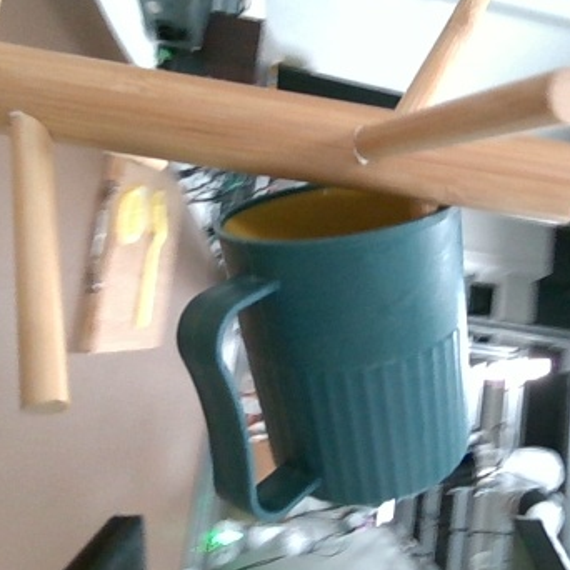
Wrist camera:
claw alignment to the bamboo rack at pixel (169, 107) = 1.7 inches left, 4.3 inches up
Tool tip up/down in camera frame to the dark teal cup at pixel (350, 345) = Up
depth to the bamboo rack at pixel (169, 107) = 6.7 inches
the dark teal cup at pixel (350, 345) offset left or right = 0.2 inches right
